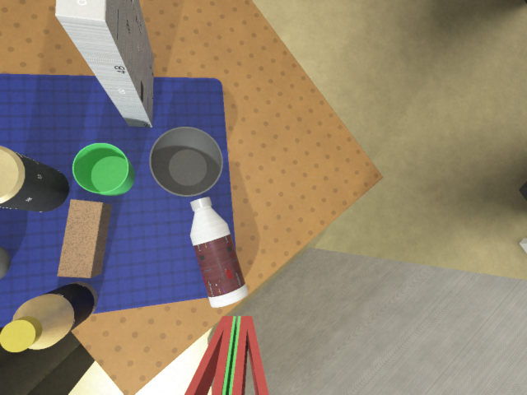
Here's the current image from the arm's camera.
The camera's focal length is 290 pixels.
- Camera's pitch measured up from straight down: 14°
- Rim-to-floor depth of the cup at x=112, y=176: 5.6 cm
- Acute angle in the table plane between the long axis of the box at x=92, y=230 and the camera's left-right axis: 85°
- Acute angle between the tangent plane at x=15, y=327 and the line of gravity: 90°
